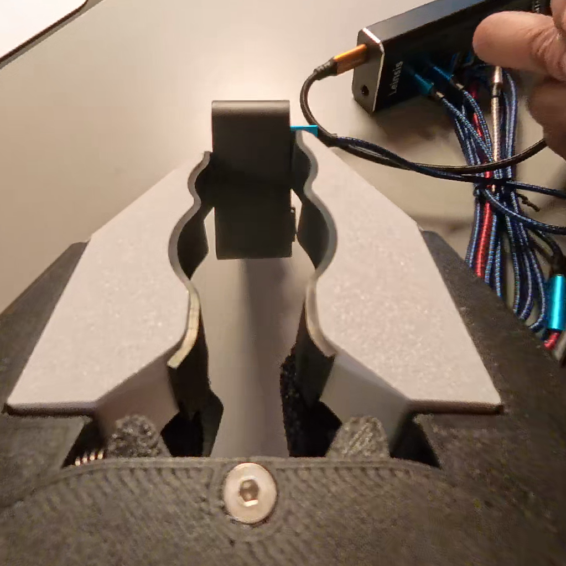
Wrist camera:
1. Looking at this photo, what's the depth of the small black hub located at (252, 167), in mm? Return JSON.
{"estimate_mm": 131}
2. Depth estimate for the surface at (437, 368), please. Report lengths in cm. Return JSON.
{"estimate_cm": 7.5}
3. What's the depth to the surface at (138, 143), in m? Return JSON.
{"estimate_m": 0.259}
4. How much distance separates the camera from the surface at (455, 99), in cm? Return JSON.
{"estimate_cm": 25.5}
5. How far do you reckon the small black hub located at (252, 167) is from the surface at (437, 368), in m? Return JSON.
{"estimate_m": 0.081}
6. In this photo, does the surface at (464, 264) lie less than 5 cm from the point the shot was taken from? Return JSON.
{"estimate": false}
